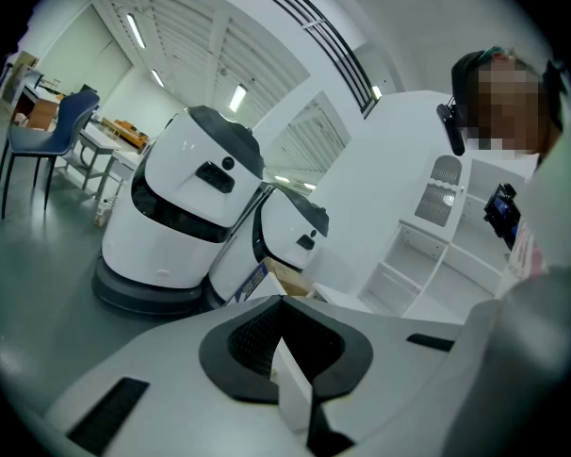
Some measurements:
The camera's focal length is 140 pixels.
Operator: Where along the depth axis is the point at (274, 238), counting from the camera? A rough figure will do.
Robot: 80cm
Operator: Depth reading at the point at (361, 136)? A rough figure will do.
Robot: 152cm
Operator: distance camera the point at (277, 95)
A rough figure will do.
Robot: 184cm
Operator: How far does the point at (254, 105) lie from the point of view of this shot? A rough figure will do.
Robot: 235cm
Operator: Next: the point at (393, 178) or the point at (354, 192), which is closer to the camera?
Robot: the point at (393, 178)
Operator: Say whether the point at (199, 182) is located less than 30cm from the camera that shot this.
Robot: no
